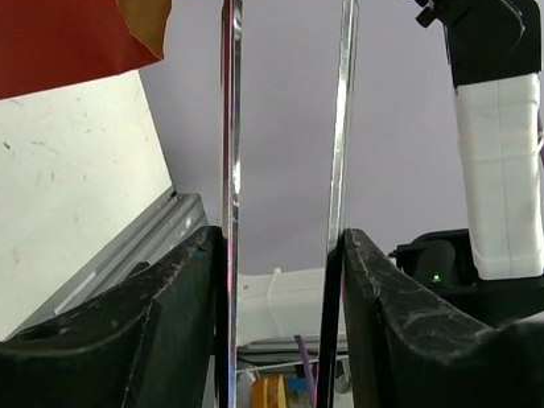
How far away from the viewer does the spot at (196,52) sit? I need it in cm.
74.8
How far away from the viewer does the spot at (172,281) sit? I need it in cm.
10.2
How far away from the viewer does the spot at (258,308) sit? I need it in cm.
52.3
How far away from the viewer does the spot at (155,272) sit? I need it in cm.
10.8
